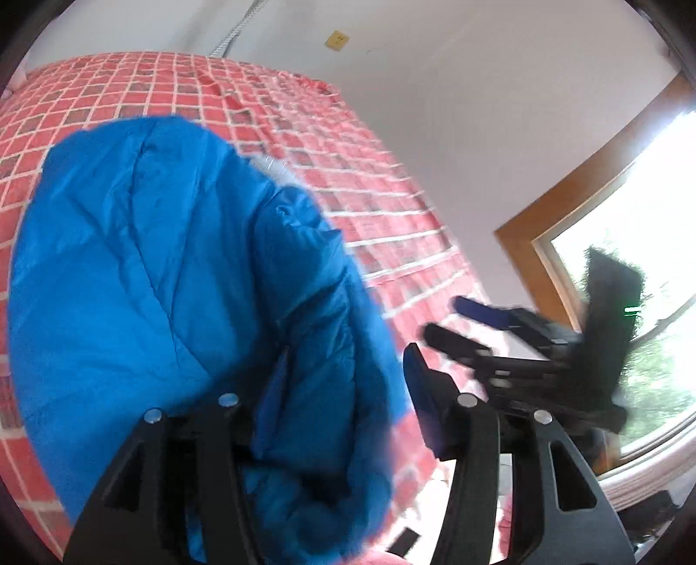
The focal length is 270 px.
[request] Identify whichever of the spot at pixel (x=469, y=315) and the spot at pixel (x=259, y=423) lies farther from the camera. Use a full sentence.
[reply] For the spot at pixel (x=469, y=315) versus the spot at pixel (x=259, y=423), the deeper object is the spot at pixel (x=469, y=315).
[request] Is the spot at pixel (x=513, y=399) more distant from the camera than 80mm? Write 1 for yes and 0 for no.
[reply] 1
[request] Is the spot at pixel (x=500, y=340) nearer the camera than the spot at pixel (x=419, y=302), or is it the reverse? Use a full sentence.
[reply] Of the spot at pixel (x=419, y=302) and the spot at pixel (x=500, y=340), the one nearer the lens is the spot at pixel (x=419, y=302).
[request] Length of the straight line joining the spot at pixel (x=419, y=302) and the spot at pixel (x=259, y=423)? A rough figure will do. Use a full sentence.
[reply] A string stretched from the spot at pixel (x=419, y=302) to the spot at pixel (x=259, y=423) would measure 331mm.
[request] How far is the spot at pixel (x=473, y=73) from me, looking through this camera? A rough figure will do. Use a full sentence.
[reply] Measured from the camera, the spot at pixel (x=473, y=73) is 901mm away.
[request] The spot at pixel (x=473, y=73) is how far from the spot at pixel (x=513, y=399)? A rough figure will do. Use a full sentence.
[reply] The 3D distance between the spot at pixel (x=513, y=399) and the spot at pixel (x=473, y=73) comes to 1458mm.
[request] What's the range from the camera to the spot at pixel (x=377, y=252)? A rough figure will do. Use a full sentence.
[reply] The spot at pixel (x=377, y=252) lies at roughly 375mm from the camera.
